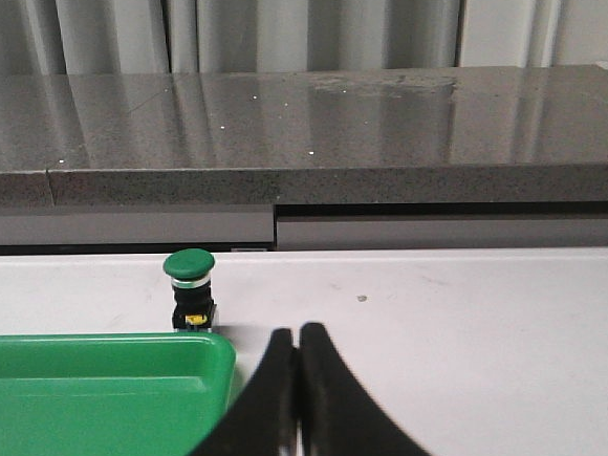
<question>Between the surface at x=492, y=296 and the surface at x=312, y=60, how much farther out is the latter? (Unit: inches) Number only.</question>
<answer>25.0</answer>
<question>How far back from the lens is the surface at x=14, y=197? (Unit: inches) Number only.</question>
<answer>20.7</answer>
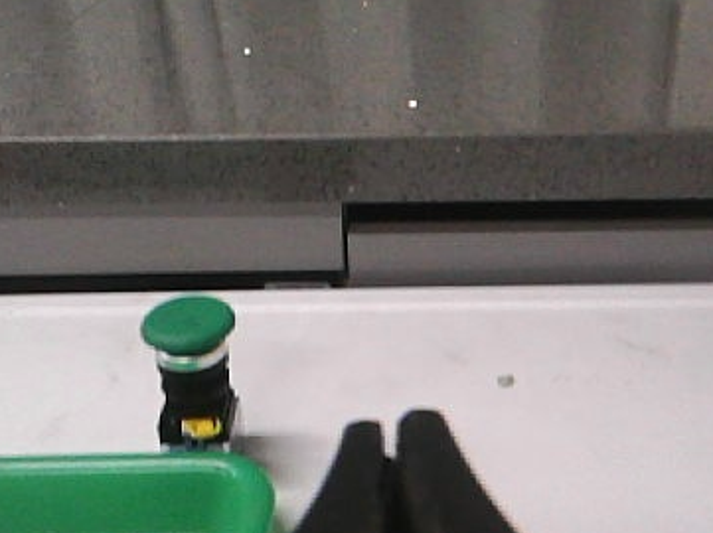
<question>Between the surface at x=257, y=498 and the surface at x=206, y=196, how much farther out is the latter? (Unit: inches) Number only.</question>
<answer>6.0</answer>
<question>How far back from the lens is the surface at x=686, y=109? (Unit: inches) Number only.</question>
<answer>21.2</answer>
